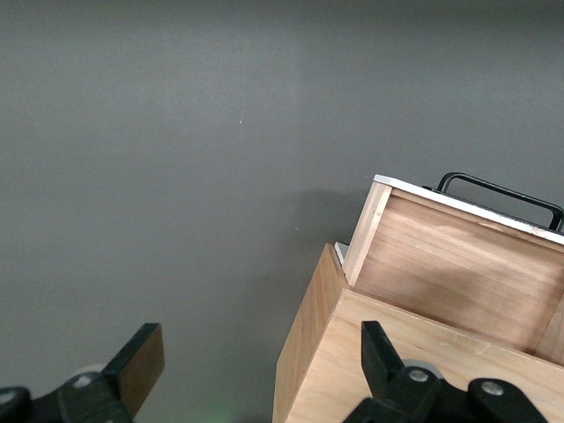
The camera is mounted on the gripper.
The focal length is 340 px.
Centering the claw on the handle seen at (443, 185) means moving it 20.9 centimeters right and 7.6 centimeters up.
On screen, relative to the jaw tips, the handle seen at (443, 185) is higher.
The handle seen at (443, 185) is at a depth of 42.6 centimeters.
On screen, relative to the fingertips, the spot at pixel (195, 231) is higher.
